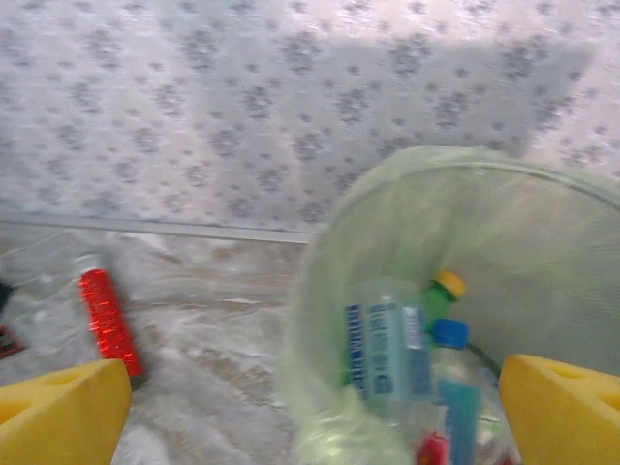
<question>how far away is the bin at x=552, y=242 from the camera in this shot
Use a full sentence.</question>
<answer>Looking through the camera, the bin at x=552, y=242 is about 12.4 inches away.</answer>
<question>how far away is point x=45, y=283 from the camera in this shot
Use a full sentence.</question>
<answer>Looking through the camera, point x=45, y=283 is about 23.0 inches away.</answer>
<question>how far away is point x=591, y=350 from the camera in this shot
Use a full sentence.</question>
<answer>Looking through the camera, point x=591, y=350 is about 12.5 inches away.</answer>
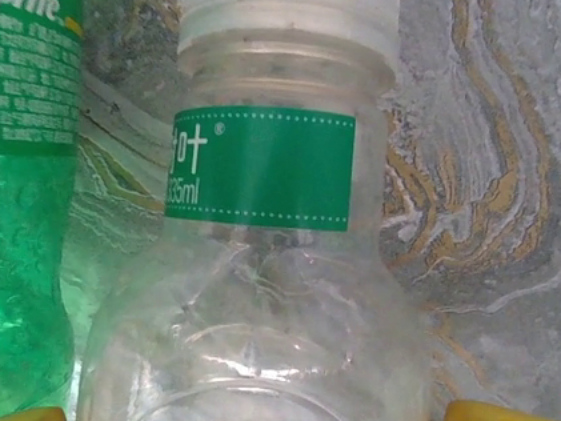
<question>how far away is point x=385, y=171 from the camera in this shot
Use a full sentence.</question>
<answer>Looking through the camera, point x=385, y=171 is about 4.8 inches away.</answer>
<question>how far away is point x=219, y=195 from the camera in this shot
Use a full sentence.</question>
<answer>Looking through the camera, point x=219, y=195 is about 3.2 inches away.</answer>
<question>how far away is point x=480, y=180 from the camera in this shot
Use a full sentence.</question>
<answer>Looking through the camera, point x=480, y=180 is about 4.8 inches away.</answer>
